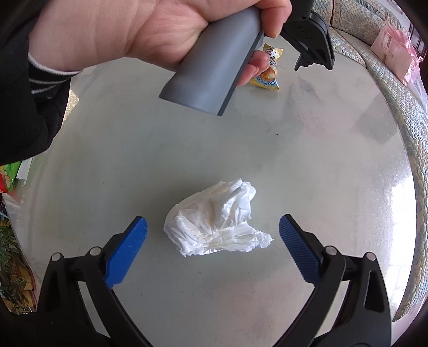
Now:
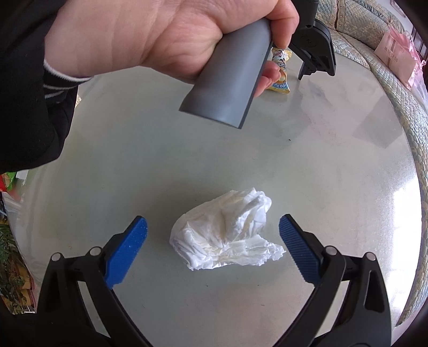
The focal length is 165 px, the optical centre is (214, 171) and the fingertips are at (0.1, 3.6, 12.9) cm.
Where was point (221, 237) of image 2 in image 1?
[210, 224]
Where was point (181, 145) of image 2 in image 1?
[176, 141]
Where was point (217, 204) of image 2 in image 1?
[207, 194]
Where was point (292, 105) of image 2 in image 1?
[282, 102]
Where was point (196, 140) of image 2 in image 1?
[189, 136]
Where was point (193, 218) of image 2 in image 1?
[185, 207]
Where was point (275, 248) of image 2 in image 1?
[262, 236]
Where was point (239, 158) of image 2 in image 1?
[230, 153]
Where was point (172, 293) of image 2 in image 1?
[167, 281]
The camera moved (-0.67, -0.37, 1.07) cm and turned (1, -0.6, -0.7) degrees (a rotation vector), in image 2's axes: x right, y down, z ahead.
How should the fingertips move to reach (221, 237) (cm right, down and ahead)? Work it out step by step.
Match in image 1: (210, 224)
Lens distortion: small
Corrected for the turn = (210, 224) rotated by (-1, 0.6, 0.7) degrees = (211, 227)
Shift in x = 211 - 221 = -10 px
Pixels from centre = 211 - 214 = -3 px
Depth = (focal length * move right - pixels from centre * move ahead) / shift = (165 * (-0.67) - (-3) * 1.07) / (-10) = (-110.55 - (-3.21)) / (-10) = -107.34 / (-10) = 10.7 cm
Right of the camera: about 0.5 cm
Down from the camera: about 4.6 cm
From the fingertips = (right, down, depth) - fingertips = (0.5, 4.6, 10.7) - (0.1, 3.6, 12.9) = (0.4, 1.0, -2.2) cm
Between the fingers? yes
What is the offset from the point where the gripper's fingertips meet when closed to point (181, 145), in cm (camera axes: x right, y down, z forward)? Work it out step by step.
Match in image 1: (176, 141)
Lens distortion: small
Corrected for the turn = (176, 141) rotated by (-1, 0.6, 0.7) degrees = (178, 144)
Shift in x = 178 - 181 = -3 px, too small to triangulate
Depth by eye: about 16.9 cm
Right of the camera = (x - centre x) * depth / focal length = (181 - 214) * 16.9 / 165 = -3.4 cm
Down from the camera = (y - centre y) * depth / focal length = (145 - 171) * 16.9 / 165 = -2.7 cm
From the fingertips = (right, down, depth) - fingertips = (-3.4, -2.7, 16.9) - (0.1, 3.6, 12.9) = (-3.5, -6.3, 4.0) cm
Between the fingers? no
